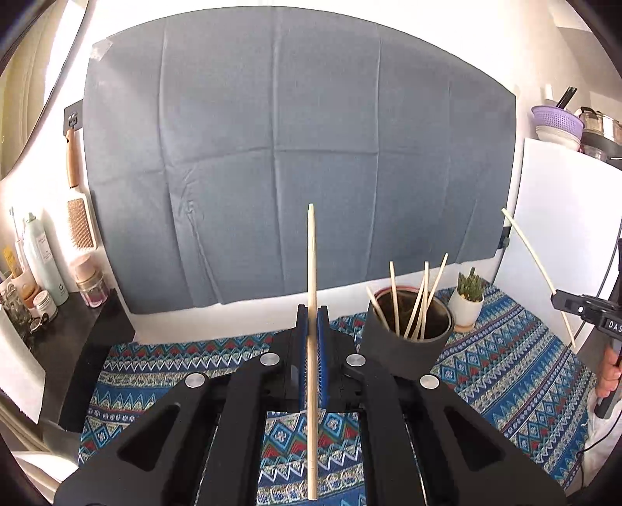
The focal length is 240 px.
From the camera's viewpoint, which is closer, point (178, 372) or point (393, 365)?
point (393, 365)

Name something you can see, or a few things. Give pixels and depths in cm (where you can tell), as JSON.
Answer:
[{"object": "wooden chopstick", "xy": [311, 253]}, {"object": "black cylindrical holder", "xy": [404, 343], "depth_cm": 21.7}]

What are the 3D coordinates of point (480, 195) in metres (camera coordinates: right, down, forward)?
(0.506, -0.174, 0.565)

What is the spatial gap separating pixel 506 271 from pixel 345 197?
2.558 feet

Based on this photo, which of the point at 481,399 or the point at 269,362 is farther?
the point at 481,399

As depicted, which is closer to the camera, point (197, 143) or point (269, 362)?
point (269, 362)

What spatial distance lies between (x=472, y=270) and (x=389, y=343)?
0.334 m

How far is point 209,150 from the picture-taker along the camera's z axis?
0.354 metres

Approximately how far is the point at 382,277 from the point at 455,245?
267 mm

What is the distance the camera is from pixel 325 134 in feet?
1.293

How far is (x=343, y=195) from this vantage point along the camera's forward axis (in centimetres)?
45.5

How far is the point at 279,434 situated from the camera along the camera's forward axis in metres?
0.254

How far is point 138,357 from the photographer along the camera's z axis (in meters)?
0.333

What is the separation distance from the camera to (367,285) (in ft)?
1.902

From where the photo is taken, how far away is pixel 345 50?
1.063ft

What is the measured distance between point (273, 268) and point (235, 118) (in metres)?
0.299

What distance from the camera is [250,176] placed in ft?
1.290

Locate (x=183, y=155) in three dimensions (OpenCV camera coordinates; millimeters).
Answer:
(-215, -168, 344)
